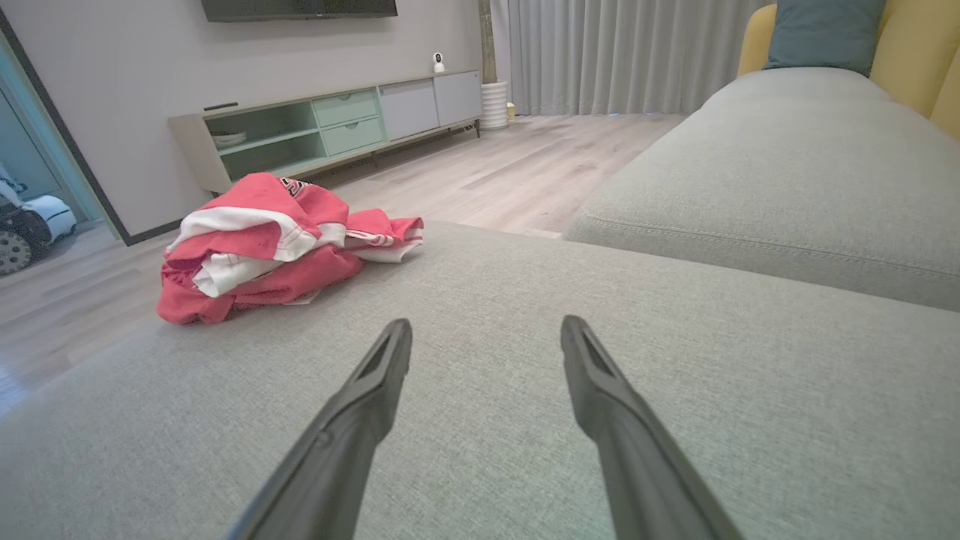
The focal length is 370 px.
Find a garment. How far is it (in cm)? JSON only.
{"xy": [274, 241], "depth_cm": 28.5}
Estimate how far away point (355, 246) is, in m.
0.343
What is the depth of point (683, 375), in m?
0.190
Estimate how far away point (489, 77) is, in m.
3.229
